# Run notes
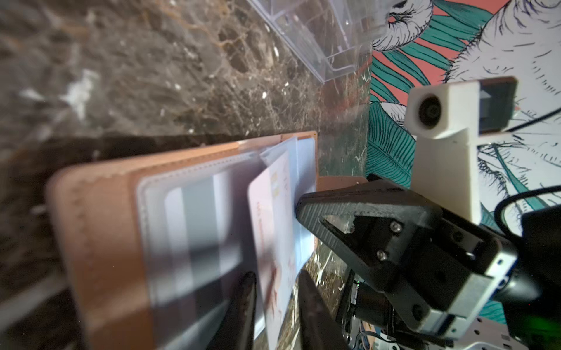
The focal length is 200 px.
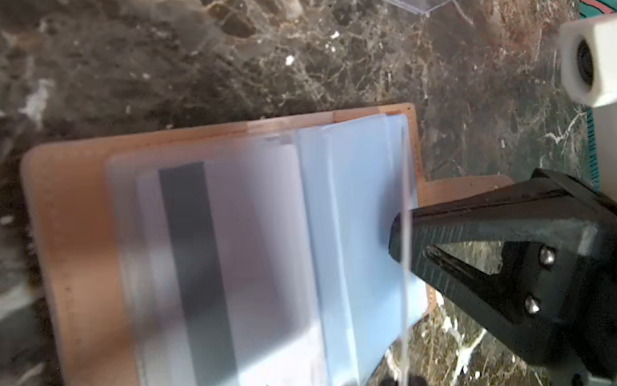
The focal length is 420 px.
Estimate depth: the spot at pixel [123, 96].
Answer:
About 126mm.
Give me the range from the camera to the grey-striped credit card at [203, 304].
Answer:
About 133mm.
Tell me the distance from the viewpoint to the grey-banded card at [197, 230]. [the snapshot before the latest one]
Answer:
About 66mm.
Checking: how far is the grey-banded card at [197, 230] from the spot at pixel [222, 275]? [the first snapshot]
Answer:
About 24mm.
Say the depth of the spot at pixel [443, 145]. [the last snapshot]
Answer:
About 242mm.
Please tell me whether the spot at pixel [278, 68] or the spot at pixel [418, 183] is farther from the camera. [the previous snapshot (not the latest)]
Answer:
The spot at pixel [418, 183].
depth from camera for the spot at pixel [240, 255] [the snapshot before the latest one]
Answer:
About 87mm.
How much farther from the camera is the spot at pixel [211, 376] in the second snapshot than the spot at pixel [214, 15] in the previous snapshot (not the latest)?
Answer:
58mm.
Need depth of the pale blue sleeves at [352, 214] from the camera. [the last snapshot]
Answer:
About 174mm.
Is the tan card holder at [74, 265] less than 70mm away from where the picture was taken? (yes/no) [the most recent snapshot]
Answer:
No.
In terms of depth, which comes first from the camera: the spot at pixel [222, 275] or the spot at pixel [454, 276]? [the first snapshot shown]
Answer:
The spot at pixel [222, 275].
